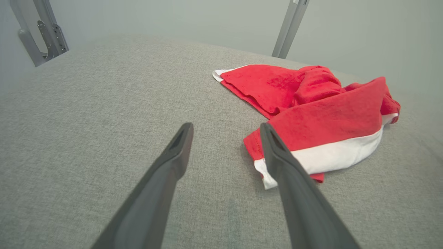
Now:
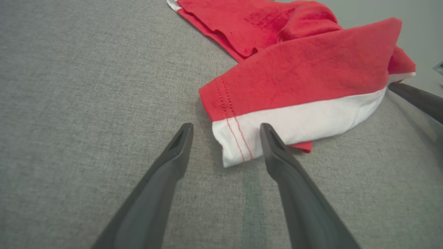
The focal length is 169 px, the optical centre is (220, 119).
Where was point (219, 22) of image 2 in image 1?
[250, 87]
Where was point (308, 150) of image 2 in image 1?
[321, 181]
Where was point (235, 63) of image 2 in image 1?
[263, 118]
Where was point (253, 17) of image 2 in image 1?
[273, 81]
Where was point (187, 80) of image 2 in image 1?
[232, 132]
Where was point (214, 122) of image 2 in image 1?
[255, 161]
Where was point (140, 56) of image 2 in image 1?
[202, 117]
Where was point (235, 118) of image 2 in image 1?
hidden
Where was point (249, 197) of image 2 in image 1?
[281, 213]
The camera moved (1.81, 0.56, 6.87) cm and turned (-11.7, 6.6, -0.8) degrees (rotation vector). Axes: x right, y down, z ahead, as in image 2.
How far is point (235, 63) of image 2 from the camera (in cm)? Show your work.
Same point in image 1: (263, 118)
Lens distortion: small
With the camera's turn undone = (263, 118) rotated by (11.7, -6.6, 0.8) degrees = (244, 84)
Parallax in y = 84 - 63 = 21 px
Pixels from centre = 84 - 119 = -35 px
Depth = (focal length × move down - pixels from centre × move ahead) / parallax = (169 × 0.56 - (-35) × 6.87) / 21 = (94.64 - (-240.45)) / 21 = 335.09 / 21 = 16.0 cm
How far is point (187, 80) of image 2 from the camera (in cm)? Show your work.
Same point in image 1: (232, 132)
Lens distortion: small
With the camera's turn undone = (232, 132) rotated by (11.7, -6.6, 0.8) degrees = (213, 97)
Parallax in x = 213 - 187 = 26 px
Pixels from centre = 213 - 220 = -7 px
Depth = (focal length × move right - pixels from centre × move ahead) / parallax = (169 × 1.81 - (-7) × 6.87) / 26 = (305.89 - (-48.09)) / 26 = 353.98 / 26 = 13.6 cm
